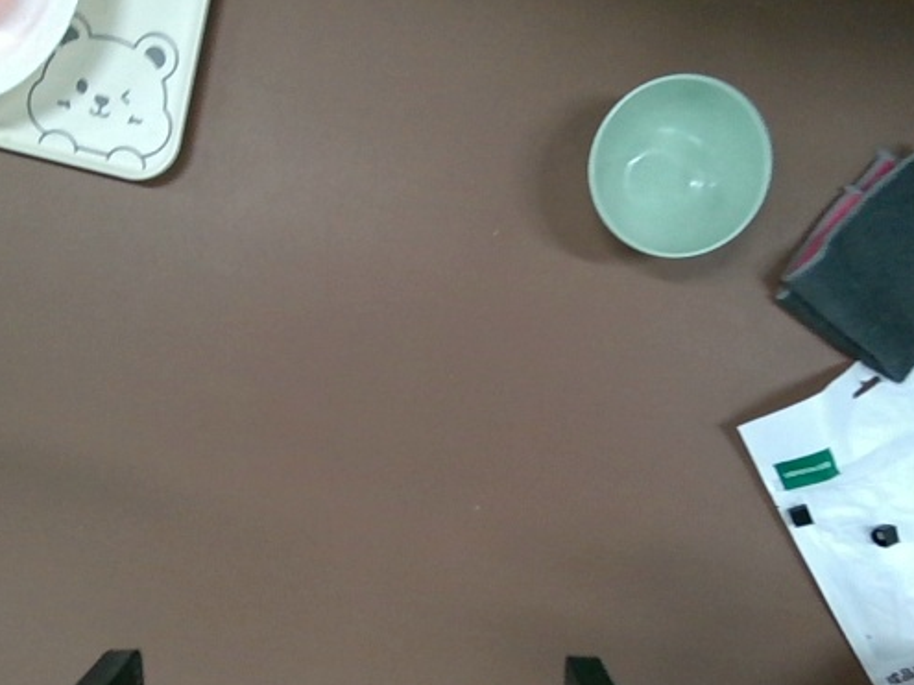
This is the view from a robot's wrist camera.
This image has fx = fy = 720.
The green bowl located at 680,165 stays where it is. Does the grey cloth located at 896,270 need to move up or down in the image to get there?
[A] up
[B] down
A
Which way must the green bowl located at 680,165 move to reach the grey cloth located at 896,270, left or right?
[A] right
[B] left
A
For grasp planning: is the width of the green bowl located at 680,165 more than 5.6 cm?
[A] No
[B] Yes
B
